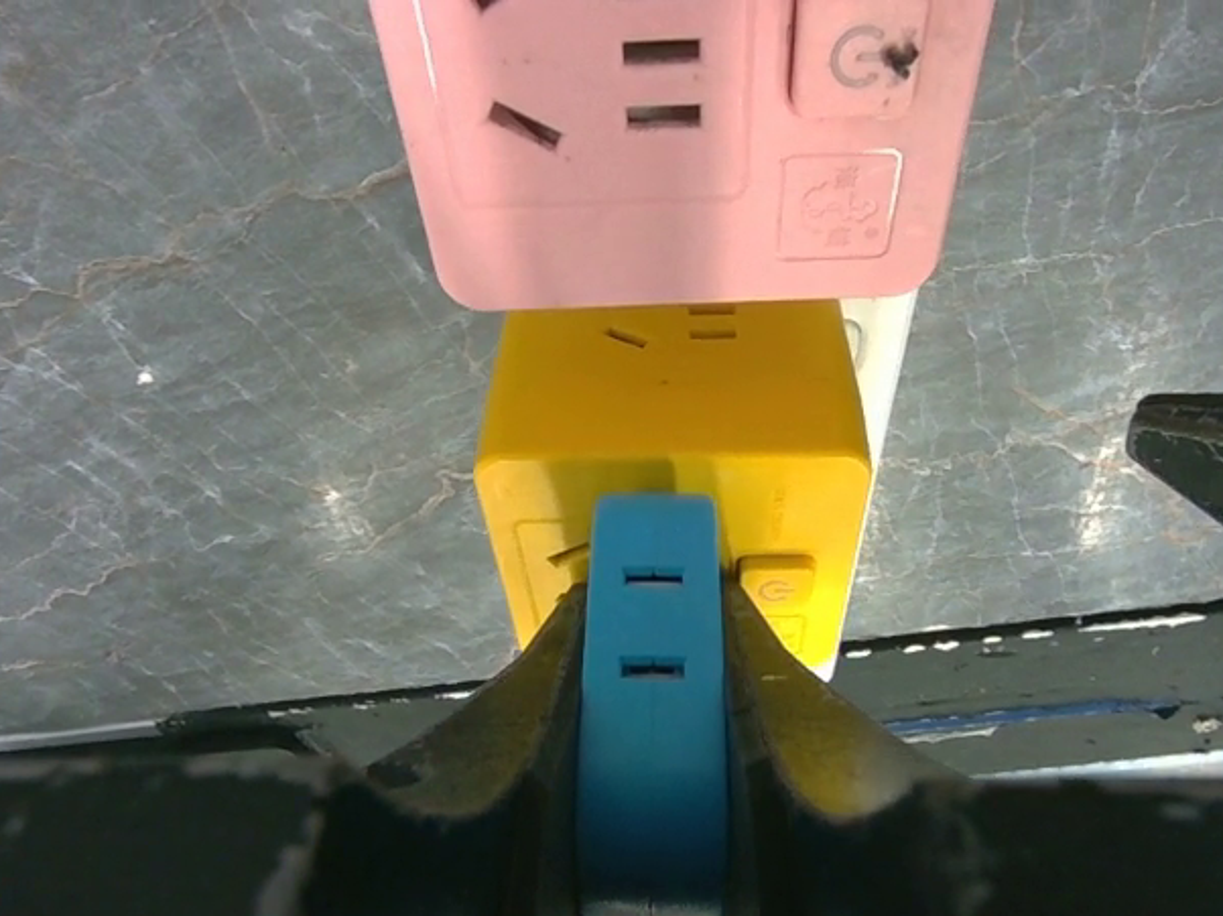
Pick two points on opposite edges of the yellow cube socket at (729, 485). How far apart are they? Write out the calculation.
True span ≈ 5.7 cm
Edge pixels: (478, 485), (870, 485)
Apparent span = 870 - 478 = 392 px
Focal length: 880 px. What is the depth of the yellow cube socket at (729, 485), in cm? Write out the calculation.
Depth = focal length × true span / apparent span = 880 × 5.7 / 392 = 12.8 cm
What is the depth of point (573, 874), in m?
0.094
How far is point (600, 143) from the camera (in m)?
0.091
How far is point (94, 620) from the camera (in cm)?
30.0
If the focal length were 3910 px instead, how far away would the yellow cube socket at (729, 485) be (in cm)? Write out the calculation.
Depth = focal length × true span / apparent span = 3910 × 5.7 / 392 = 56.9 cm
